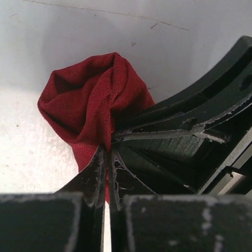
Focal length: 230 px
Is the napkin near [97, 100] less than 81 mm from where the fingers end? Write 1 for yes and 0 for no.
1
